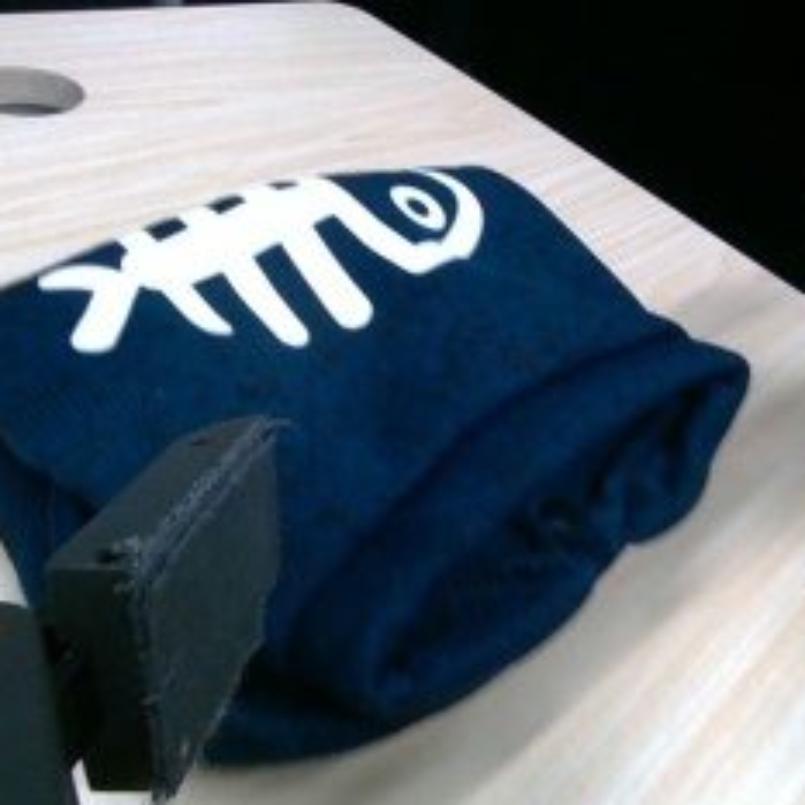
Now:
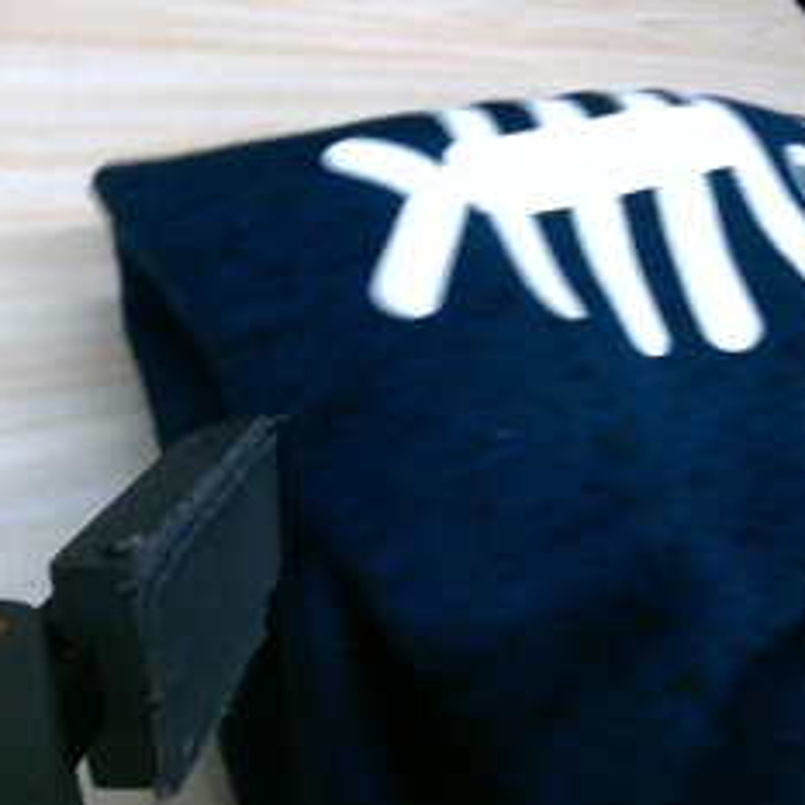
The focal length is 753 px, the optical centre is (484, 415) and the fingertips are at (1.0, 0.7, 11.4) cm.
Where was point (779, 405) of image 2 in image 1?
[391, 349]
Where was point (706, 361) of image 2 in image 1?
[338, 339]
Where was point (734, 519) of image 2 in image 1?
[375, 425]
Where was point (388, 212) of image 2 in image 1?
[82, 303]
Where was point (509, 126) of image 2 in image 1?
[161, 232]
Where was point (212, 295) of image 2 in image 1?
out of view
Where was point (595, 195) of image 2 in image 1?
[236, 260]
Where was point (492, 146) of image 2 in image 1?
[155, 249]
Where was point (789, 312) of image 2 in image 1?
[388, 291]
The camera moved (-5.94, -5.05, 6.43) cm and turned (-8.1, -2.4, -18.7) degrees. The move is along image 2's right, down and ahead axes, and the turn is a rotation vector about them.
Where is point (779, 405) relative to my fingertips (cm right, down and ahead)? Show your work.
Same point in image 1: (391, 349)
Lens distortion: small
Corrected for the turn = (391, 349) rotated by (8.1, 2.4, 18.7) degrees = (465, 220)
Shift in x = 465 - 779 = -314 px
Pixels from centre = 465 - 484 = -19 px
Depth = (focal length · move right - pixels from centre · move ahead) / shift = (753 · (-5.94) - (-19) · 6.43) / (-314) = (-4472.82 - (-122.17)) / (-314) = -4350.65 / (-314) = 13.9 cm
Right of the camera = (x - centre x) · depth / focal length = (779 - 484) · 13.9 / 753 = 5.4 cm
Down from the camera = (y - centre y) · depth / focal length = (405 - 415) · 13.9 / 753 = -0.2 cm
Offset = (right, down, depth) - fingertips = (5.4, -0.2, 13.9) - (1.0, 0.7, 11.4) = (4.4, -0.9, 2.5) cm
Between the fingers? no
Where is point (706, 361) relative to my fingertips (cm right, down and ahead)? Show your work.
Same point in image 1: (338, 339)
Lens distortion: small
Corrected for the turn = (338, 339) rotated by (8.1, 2.4, 18.7) degrees = (416, 193)
Shift in x = 416 - 706 = -290 px
Pixels from centre = 416 - 484 = -68 px
Depth = (focal length · move right - pixels from centre · move ahead) / shift = (753 · (-5.94) - (-68) · 6.43) / (-290) = (-4472.82 - (-437.24)) / (-290) = -4035.58 / (-290) = 13.9 cm
Right of the camera = (x - centre x) · depth / focal length = (706 - 484) · 13.9 / 753 = 4.1 cm
Down from the camera = (y - centre y) · depth / focal length = (361 - 415) · 13.9 / 753 = -1.0 cm
Offset = (right, down, depth) - fingertips = (4.1, -1.0, 13.9) - (1.0, 0.7, 11.4) = (3.1, -1.7, 2.5) cm
Between the fingers? no
